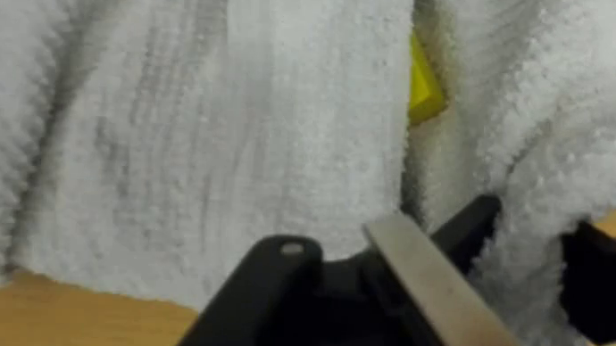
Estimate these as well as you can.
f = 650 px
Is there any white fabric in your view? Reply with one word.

Yes

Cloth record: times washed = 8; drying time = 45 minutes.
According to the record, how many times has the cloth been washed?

The cloth has been washed 8 times.

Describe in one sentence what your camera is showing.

A black gripper reaches over rumpled white terry cloth on a wooden-looking surface, with a small yellow object partly tucked among the folds.

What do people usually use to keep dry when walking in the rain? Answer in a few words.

An umbrella or raincoat

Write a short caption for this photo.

Gripper over white cloth

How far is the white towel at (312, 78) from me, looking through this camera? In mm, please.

193mm

